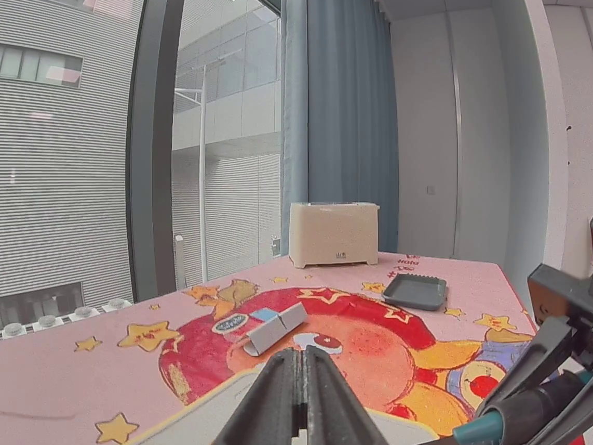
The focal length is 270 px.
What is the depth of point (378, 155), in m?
2.25
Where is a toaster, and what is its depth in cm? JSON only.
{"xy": [333, 233], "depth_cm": 69.1}
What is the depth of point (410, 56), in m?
2.65
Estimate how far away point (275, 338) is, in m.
0.33
